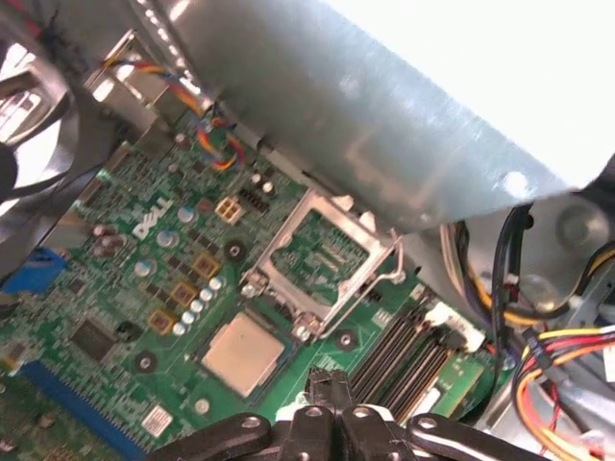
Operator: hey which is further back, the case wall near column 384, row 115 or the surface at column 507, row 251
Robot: The surface at column 507, row 251.
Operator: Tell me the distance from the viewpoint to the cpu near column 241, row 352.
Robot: 19.3 cm.
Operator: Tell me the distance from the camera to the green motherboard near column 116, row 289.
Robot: 20.2 cm.
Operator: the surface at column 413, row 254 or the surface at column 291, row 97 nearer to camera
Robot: The surface at column 291, row 97.
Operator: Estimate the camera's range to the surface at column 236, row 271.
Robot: 20.4 cm.
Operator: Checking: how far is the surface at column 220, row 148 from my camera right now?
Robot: 20.7 cm.
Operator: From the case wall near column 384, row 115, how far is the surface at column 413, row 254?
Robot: 13.6 cm.
